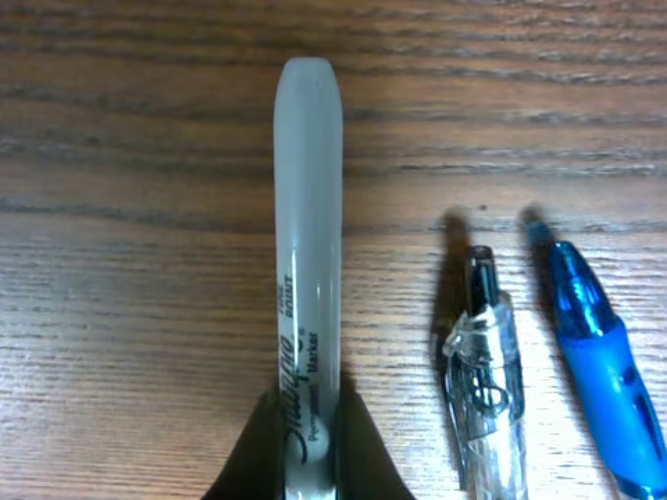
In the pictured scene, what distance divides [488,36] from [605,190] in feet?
0.114

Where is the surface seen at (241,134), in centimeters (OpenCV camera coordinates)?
(-1.6, -2.1, 7.9)

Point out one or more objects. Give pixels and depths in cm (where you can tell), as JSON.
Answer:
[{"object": "blue pen", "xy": [602, 368], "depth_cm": 8.3}, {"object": "grey marker", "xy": [306, 209], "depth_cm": 7.4}, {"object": "clear pen", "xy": [482, 375]}]

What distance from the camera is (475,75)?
76mm

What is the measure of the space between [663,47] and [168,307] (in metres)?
0.099

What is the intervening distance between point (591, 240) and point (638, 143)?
0.73 inches

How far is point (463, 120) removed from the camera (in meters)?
0.079

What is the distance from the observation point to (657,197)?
0.083 meters

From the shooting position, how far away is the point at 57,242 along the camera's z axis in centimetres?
8.6

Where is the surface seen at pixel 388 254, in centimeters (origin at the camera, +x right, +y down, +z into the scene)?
(1.0, 0.1, 8.7)

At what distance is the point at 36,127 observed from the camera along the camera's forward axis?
0.078m

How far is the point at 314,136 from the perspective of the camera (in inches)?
2.83

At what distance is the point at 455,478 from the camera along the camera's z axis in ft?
0.344

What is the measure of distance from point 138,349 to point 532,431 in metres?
0.087

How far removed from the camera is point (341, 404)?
0.084 meters
